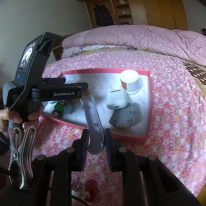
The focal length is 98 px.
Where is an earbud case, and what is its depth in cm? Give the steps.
Position in the image: (117, 99)
Endpoints: (106, 101), (127, 97)
Span in pixels = sqrt((127 - 106)**2 + (101 - 97)**2) = 21 px
Actual span ~ 4.3 cm
Depth = focal length * actual span / span in pixels = 98 * 4.3 / 21 = 20.1 cm
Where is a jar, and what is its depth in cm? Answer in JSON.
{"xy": [129, 82], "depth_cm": 18.5}
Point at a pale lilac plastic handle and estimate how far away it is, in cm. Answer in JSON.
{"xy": [93, 120], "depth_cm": 12.3}
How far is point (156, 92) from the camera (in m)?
0.20
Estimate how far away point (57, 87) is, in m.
0.13
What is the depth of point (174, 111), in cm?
15.1
